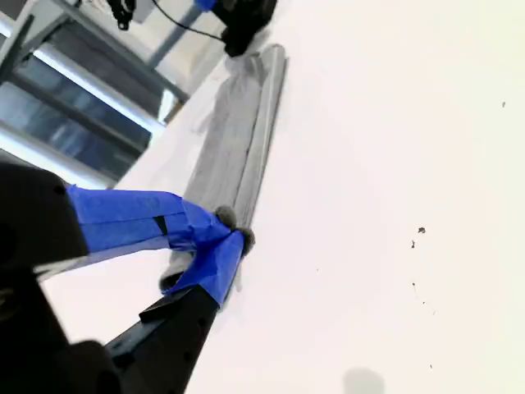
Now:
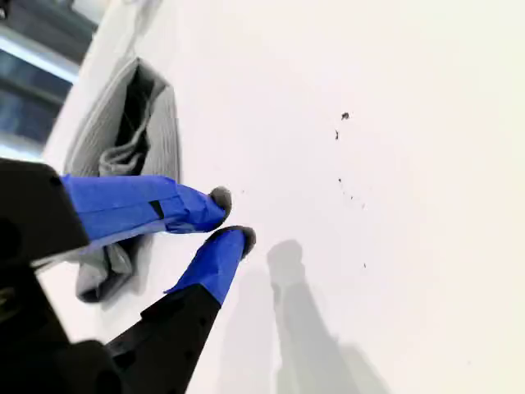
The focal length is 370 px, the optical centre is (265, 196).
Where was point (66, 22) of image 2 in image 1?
[145, 75]
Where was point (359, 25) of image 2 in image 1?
[440, 160]
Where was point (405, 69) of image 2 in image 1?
[478, 206]
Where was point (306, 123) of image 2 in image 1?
[384, 228]
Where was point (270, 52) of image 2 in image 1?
[355, 161]
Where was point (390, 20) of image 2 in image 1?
[468, 164]
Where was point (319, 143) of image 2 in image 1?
[395, 247]
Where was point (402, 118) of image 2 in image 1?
[472, 245]
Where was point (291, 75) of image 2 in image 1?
[374, 185]
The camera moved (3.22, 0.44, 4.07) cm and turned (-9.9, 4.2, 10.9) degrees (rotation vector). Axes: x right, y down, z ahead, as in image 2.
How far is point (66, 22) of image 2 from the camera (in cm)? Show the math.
Same point in image 1: (145, 75)
Lens distortion: small
Without the rotation = (145, 75) rotated by (9.9, -4.2, -10.9) degrees = (75, 26)
Parallax in x = 75 − 66 = 9 px, too small to triangulate
Depth ≈ 226.4 cm
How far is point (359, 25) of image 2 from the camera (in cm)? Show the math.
Same point in image 1: (440, 160)
Lens distortion: small
Without the rotation = (440, 160) rotated by (9.9, -4.2, -10.9) degrees = (398, 65)
Parallax in y = 65 − 25 = 40 px
Pixels from centre = 65 − 196 = -131 px
Depth = (focal length × move down − pixels from centre × move ahead) ÷ parallax = (370 × 0.44 − (-131) × 4.07) ÷ 40 = (162.8 − (-533.17)) ÷ 40 = 695.97 ÷ 40 = 17.4 cm
